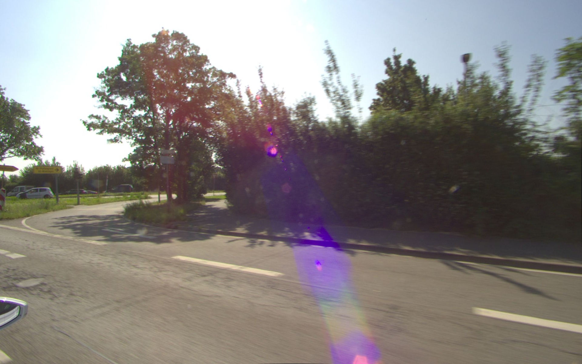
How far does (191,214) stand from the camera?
16253 millimetres

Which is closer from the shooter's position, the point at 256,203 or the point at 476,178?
the point at 476,178

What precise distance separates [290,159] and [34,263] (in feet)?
28.0

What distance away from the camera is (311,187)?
37.7 feet

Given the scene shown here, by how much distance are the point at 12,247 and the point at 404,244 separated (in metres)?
10.6

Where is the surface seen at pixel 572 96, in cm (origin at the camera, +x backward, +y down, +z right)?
(-746, -221, 705)

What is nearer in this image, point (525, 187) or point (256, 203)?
point (525, 187)

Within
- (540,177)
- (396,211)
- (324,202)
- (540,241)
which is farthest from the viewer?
(324,202)

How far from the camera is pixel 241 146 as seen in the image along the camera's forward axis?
1350cm

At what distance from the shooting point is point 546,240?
7617mm

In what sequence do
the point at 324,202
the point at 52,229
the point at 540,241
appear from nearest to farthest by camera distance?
the point at 540,241, the point at 324,202, the point at 52,229

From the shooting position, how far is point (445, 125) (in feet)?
30.6

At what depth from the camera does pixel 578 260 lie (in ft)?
19.9

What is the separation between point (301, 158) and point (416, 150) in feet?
14.0

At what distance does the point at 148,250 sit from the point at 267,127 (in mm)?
8840

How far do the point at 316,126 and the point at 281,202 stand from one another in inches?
129

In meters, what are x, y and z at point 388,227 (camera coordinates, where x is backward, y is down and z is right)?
(-9.90, 1.28, 3.21)

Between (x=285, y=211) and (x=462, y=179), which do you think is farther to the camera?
(x=285, y=211)

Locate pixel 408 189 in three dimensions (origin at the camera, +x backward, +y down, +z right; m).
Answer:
(-9.65, 0.05, 3.80)

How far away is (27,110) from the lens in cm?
4157

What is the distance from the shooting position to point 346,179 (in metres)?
10.6

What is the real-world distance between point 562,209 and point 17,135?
56.6m

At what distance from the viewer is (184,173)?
24.4 metres
